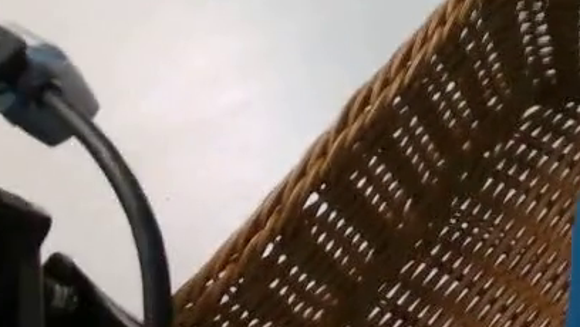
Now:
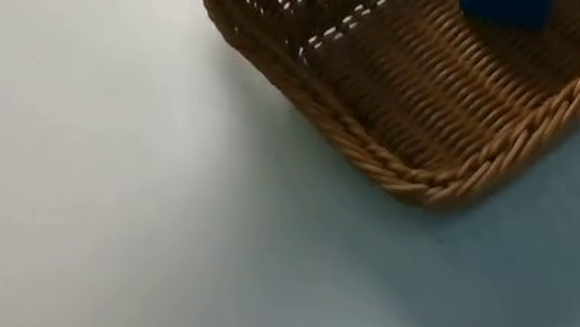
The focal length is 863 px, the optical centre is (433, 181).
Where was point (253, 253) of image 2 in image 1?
out of view
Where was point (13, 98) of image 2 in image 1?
out of view
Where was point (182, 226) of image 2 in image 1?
out of view
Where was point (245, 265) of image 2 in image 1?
out of view
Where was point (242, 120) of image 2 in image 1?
out of view
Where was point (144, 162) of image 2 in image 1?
out of view
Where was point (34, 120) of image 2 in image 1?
out of view
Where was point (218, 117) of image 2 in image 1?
out of view
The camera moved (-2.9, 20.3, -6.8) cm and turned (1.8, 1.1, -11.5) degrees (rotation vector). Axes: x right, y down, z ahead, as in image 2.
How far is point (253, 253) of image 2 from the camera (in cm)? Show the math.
In image 1: out of view, so can't triangulate
Depth by eye: about 44.0 cm
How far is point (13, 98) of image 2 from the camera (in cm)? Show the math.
In image 1: out of view, so can't triangulate
Depth by eye: about 50.3 cm
